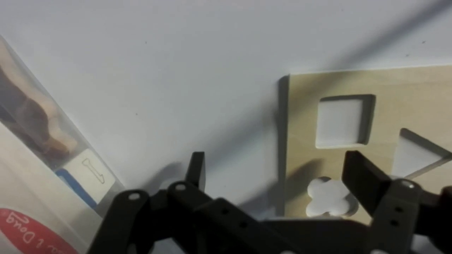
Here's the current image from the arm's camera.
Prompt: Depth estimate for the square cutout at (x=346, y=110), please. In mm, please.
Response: Its depth is about 165 mm.

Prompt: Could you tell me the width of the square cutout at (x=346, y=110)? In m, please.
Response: Maybe 0.035 m.

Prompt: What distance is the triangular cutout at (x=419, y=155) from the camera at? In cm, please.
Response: The triangular cutout at (x=419, y=155) sits about 17.7 cm away.

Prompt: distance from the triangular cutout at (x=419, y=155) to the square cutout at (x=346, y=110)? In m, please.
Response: Roughly 0.064 m in a straight line.

